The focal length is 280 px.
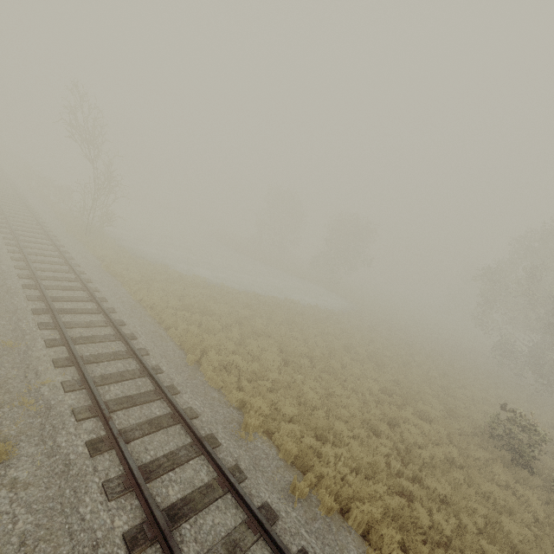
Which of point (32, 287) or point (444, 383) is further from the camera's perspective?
point (444, 383)

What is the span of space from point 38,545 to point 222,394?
208 inches

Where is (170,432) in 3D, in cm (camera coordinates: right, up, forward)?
(-252, -369, 659)

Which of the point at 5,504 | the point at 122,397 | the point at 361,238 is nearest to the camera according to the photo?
the point at 5,504

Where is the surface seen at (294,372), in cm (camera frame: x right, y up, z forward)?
(81, -439, 1271)

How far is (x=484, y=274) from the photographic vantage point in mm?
28031

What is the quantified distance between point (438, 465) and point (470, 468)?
1951 millimetres

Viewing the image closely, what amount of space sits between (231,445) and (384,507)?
436cm

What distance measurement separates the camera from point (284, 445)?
7.50m

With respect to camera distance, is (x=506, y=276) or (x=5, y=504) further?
(x=506, y=276)

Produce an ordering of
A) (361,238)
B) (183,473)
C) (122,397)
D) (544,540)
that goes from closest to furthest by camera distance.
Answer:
1. (183,473)
2. (122,397)
3. (544,540)
4. (361,238)

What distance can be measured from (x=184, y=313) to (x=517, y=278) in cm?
2636

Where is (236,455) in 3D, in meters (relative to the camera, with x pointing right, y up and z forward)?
(-0.97, -4.29, 6.65)

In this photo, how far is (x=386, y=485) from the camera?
320 inches

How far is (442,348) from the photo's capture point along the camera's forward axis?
28328 mm

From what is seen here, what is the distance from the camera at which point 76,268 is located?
44.1 ft

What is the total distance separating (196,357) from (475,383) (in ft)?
69.7

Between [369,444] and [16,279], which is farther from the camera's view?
[16,279]

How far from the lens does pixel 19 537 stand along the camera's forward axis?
161 inches

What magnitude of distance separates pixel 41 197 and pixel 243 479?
3295 cm

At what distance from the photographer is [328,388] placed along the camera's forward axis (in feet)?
40.1

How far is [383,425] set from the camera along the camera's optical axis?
1052cm

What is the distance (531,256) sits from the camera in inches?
1163
